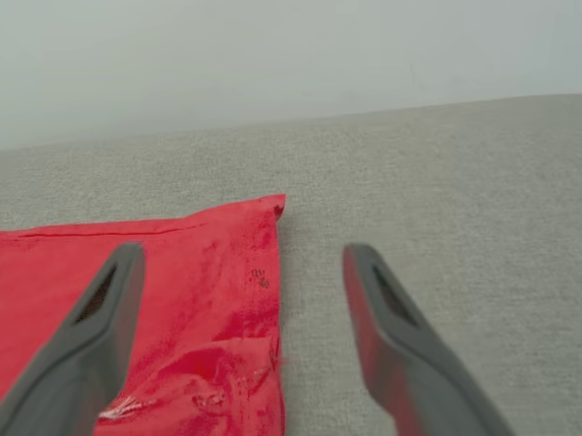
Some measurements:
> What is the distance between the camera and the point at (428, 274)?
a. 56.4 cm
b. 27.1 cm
b.
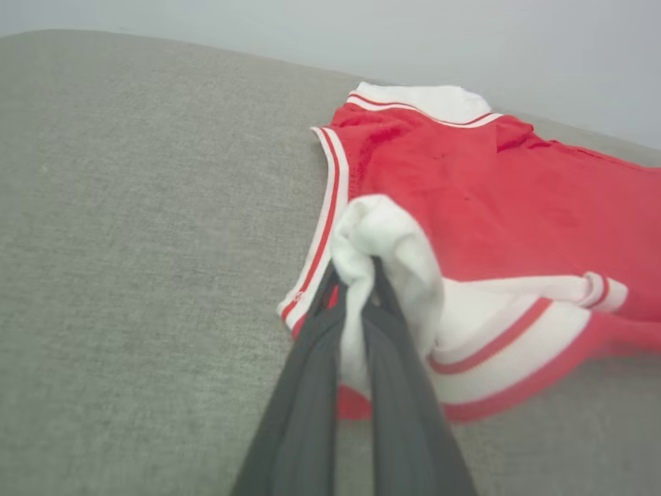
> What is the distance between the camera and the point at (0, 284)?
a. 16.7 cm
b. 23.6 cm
a.
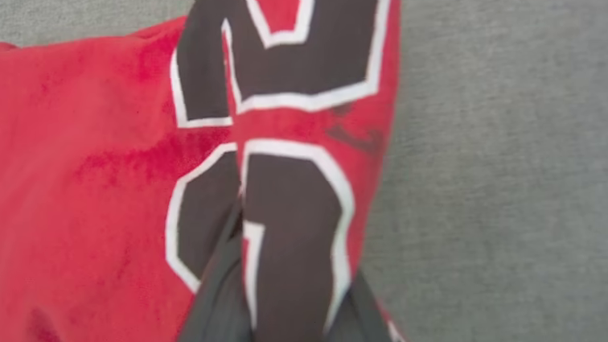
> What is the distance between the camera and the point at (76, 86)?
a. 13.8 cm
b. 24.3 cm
a.
